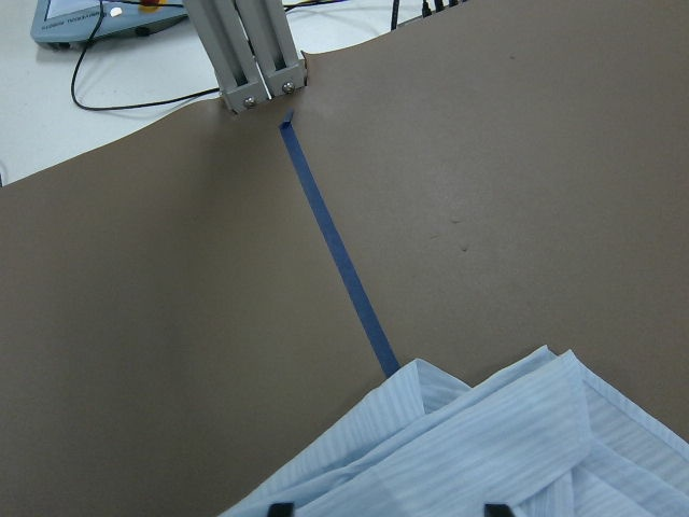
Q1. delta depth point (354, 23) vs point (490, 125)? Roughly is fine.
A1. The extra depth of point (354, 23) over point (490, 125) is 229mm.

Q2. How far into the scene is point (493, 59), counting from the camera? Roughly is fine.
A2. The distance from the camera to point (493, 59) comes out to 391mm.

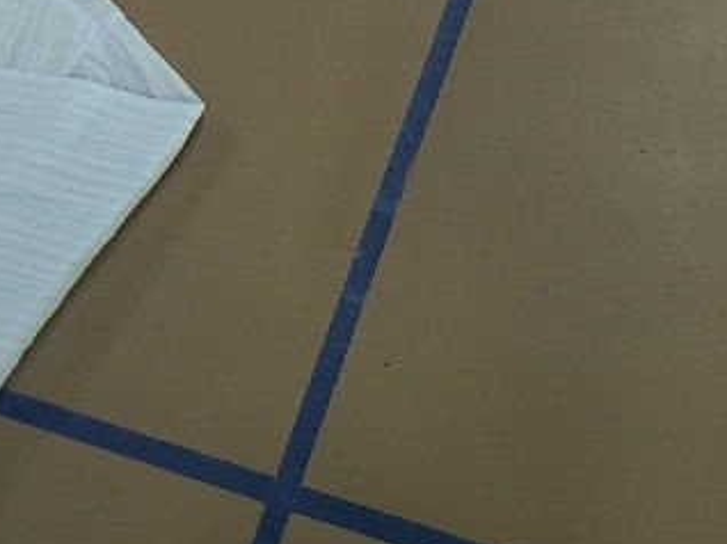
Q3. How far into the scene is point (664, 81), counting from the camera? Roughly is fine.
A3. The distance from the camera to point (664, 81) comes out to 411mm.

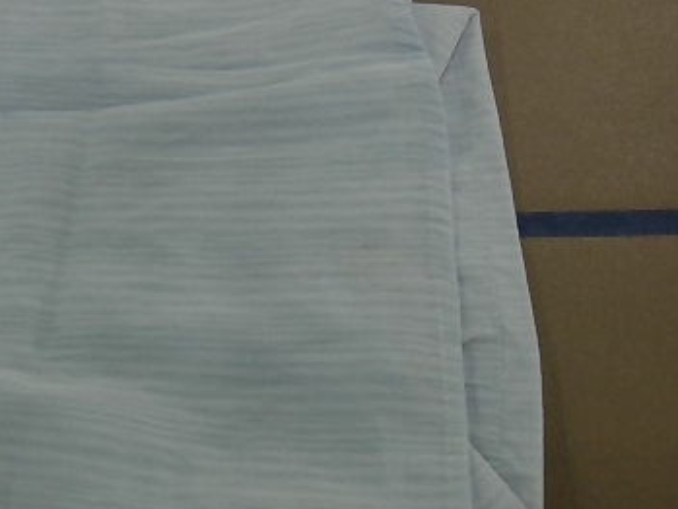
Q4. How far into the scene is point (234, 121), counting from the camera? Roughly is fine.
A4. The distance from the camera to point (234, 121) comes out to 342mm.

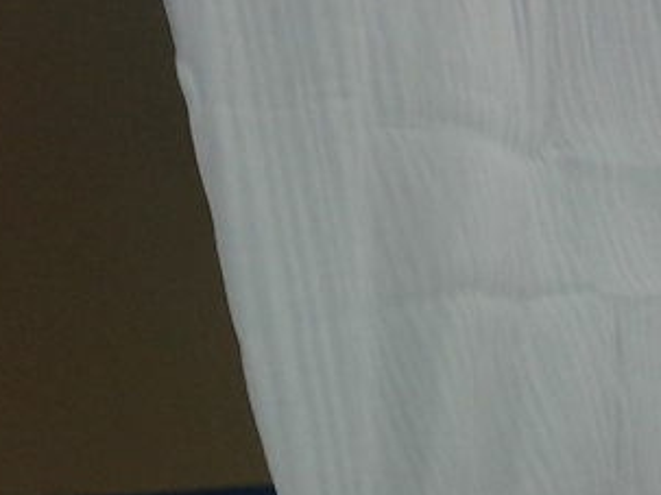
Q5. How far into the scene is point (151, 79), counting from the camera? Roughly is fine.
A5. The distance from the camera to point (151, 79) comes out to 293mm.

